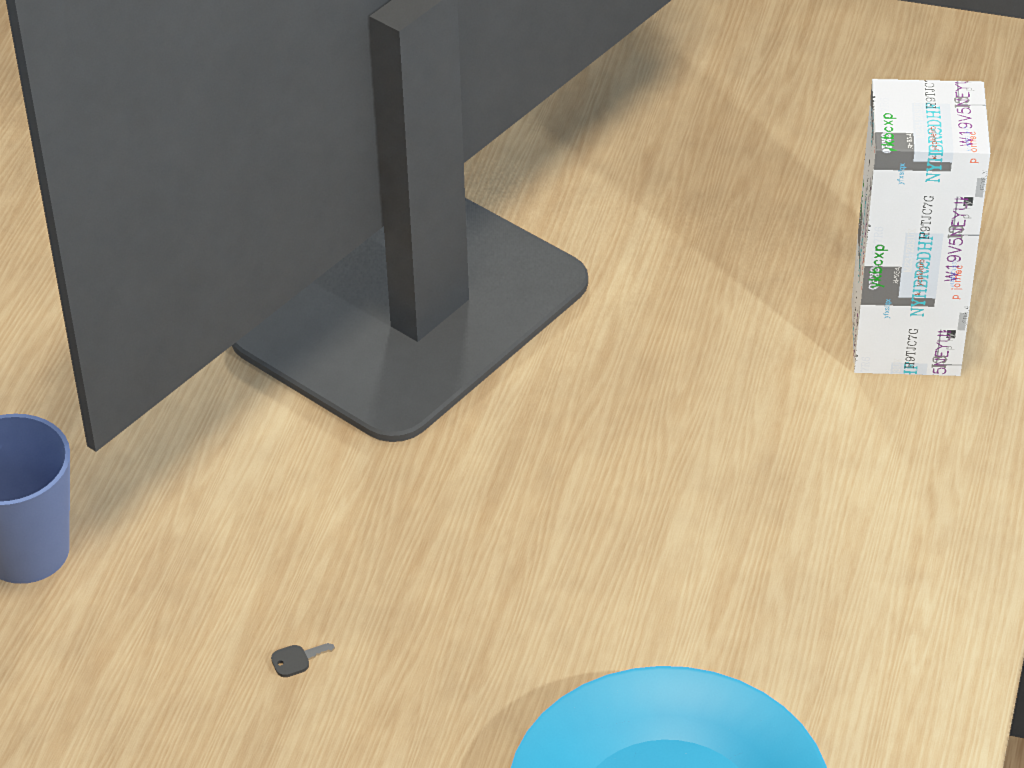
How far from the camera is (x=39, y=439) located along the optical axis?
1.783 meters

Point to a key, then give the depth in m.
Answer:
(296, 658), 1.742 m

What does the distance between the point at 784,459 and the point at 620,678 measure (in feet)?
0.770

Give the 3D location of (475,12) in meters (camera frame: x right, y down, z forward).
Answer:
(-0.024, -0.246, 1.847)

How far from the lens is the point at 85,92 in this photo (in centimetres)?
156.8

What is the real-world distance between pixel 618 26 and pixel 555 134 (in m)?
0.126

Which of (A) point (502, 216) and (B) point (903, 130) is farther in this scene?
(A) point (502, 216)

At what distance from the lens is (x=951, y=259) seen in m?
1.835

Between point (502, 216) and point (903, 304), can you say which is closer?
point (903, 304)

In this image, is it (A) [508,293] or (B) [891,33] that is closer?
(A) [508,293]

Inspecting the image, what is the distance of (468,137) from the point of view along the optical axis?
1.912m

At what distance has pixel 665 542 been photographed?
1808 millimetres

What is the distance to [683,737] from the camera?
1.690m

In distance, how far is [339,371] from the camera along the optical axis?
1.911 m

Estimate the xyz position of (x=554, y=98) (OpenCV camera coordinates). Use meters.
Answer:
(0.032, -0.218, 2.130)

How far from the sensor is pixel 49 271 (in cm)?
200.3

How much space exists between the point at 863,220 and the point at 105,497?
0.537m

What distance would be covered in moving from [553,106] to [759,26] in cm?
18.8
